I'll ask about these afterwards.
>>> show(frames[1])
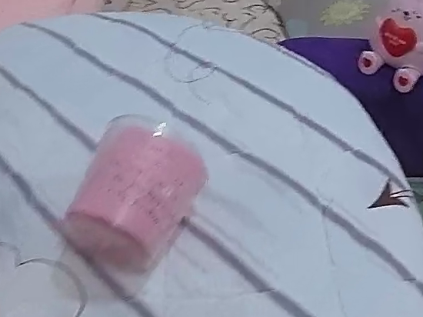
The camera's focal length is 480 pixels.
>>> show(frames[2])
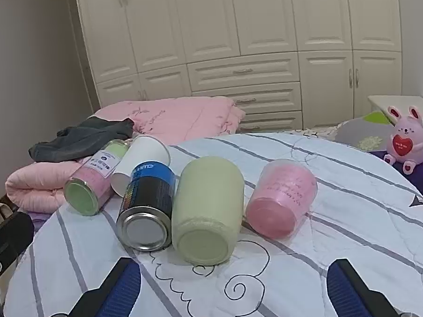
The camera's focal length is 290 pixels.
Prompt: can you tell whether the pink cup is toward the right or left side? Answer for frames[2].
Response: right

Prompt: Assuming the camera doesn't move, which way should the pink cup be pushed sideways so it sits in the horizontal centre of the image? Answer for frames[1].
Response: right

